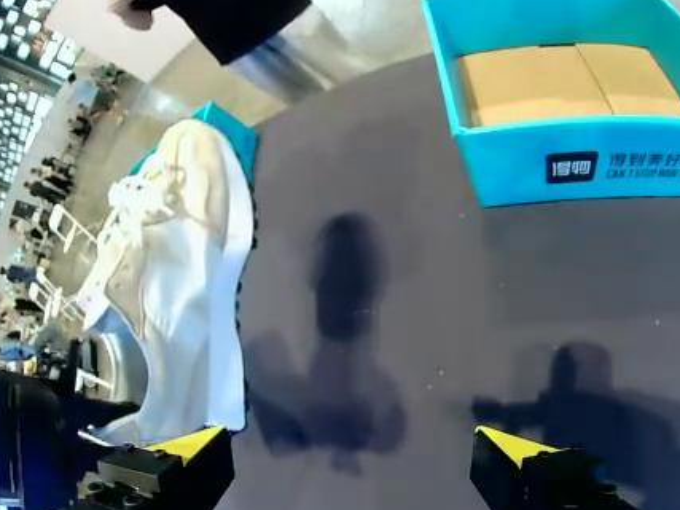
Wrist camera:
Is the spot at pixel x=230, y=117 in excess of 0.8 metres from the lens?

no

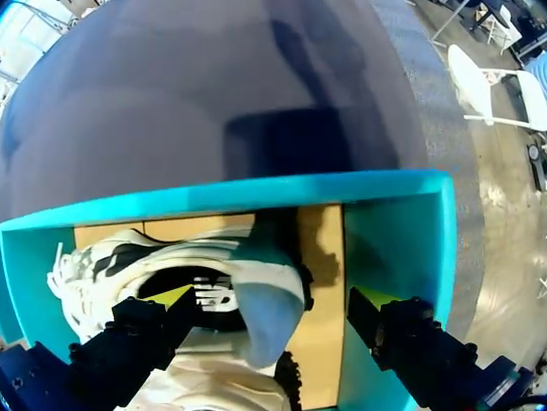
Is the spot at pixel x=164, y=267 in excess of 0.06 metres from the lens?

yes

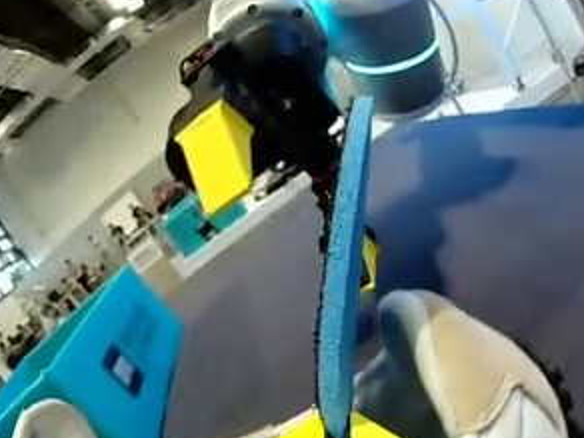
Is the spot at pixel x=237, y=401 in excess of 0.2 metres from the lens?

yes

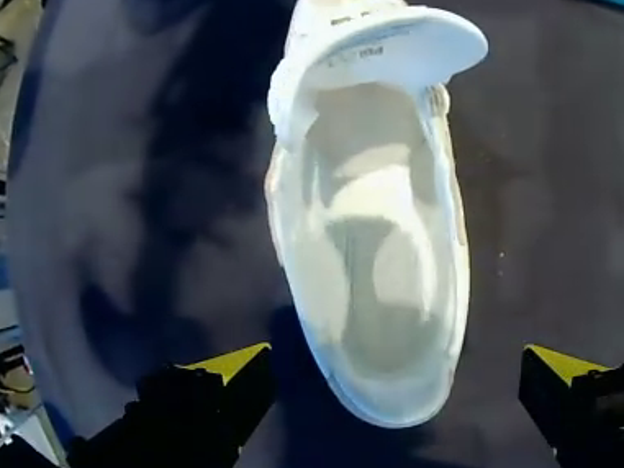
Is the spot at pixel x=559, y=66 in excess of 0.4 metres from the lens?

no

